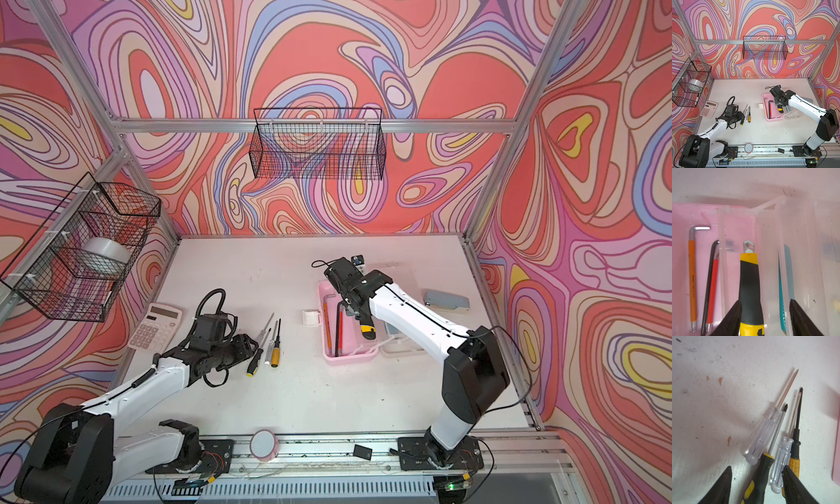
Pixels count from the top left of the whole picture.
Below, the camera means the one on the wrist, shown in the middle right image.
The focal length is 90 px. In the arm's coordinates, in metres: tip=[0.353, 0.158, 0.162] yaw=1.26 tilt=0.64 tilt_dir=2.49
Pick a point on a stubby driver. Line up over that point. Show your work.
Stubby driver: at (750, 284)
Going straight down, the gripper lands at: (754, 290)
Gap right in the image ≈ -0.007 m
Gap up in the image ≈ 0.008 m
Image right, in the arm's axes = (cos(yaw), sin(yaw)) = (cos(1.26), sin(1.26)) = (0.306, 0.952)
Image up, in the arm's axes = (-sin(yaw), cos(yaw)) = (-0.952, 0.306)
Move = gap right × image right + gap up × image up = -0.007 × (0.306, 0.952) + 0.008 × (-0.952, 0.306) = (-0.010, -0.004) m
New position = tip + move = (0.353, 0.158) + (-0.010, -0.004) = (0.343, 0.154) m
Distance to move = √((-0.010)² + (-0.004)²) = 0.011 m
Already lined up (within 0.02 m)? 0.011 < 0.02, so yes
